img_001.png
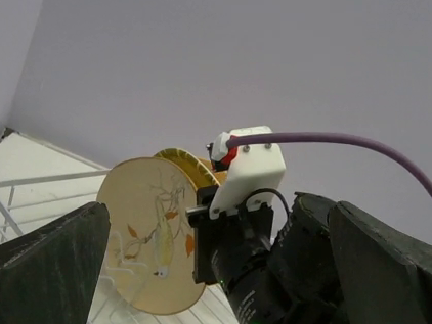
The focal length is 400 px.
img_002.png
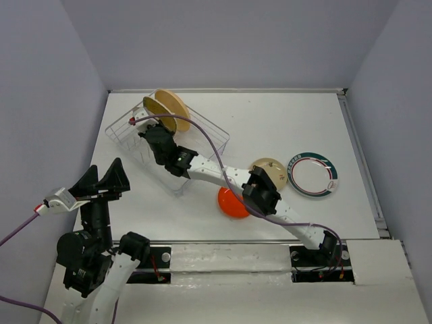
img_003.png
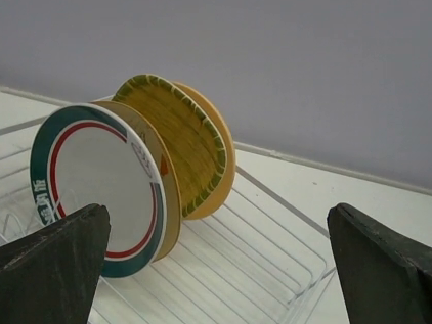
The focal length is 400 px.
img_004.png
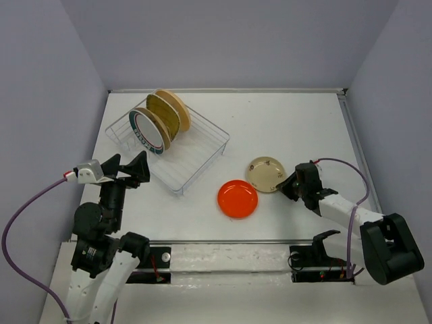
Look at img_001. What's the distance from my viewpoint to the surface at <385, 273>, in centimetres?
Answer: 9.5 cm
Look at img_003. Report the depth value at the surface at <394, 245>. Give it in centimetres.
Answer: 9.6 cm
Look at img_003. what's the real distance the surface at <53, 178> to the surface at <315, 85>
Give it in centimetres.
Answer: 51.2 cm
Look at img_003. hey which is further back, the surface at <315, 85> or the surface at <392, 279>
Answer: the surface at <315, 85>
